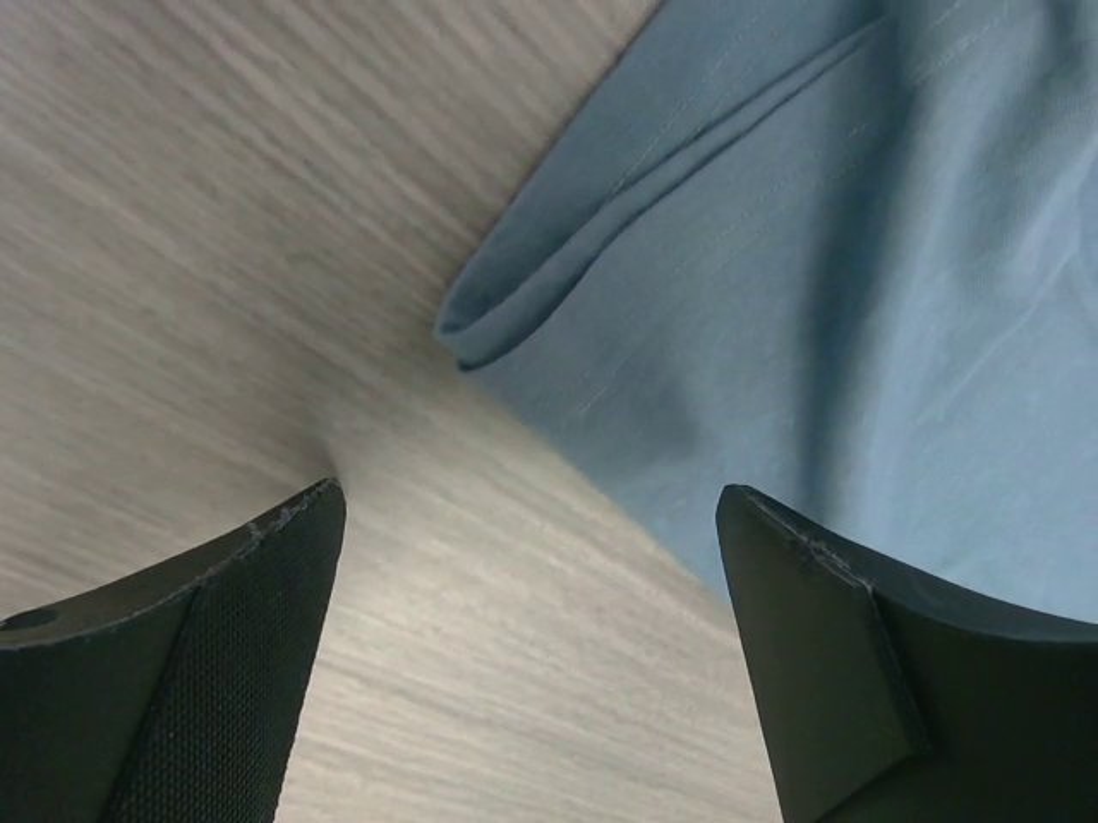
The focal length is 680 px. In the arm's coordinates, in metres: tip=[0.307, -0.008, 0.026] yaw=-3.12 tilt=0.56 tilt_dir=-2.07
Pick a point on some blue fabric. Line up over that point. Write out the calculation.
Blue fabric: at (795, 266)
Where the gripper would land: (517, 467)
Offset right in the image ≈ 0.069 m
Offset up in the image ≈ 0.045 m
Image right, in the arm's axes = (cos(yaw), sin(yaw)) = (cos(-3.12), sin(-3.12)) = (-1.000, -0.022)
Image up, in the arm's axes = (-sin(yaw), cos(yaw)) = (0.022, -1.000)
Move = offset right × image right + offset up × image up = 0.069 × (-1.000, -0.022) + 0.045 × (0.022, -1.000) = (-0.068, -0.047) m
Goal = tip + move = (0.307, -0.008) + (-0.068, -0.047) = (0.239, -0.055) m
Length of the move = √((-0.068)² + (-0.047)²) = 0.083 m
Lined up already (within 0.02 m)? 0.083 ≥ 0.02, so no
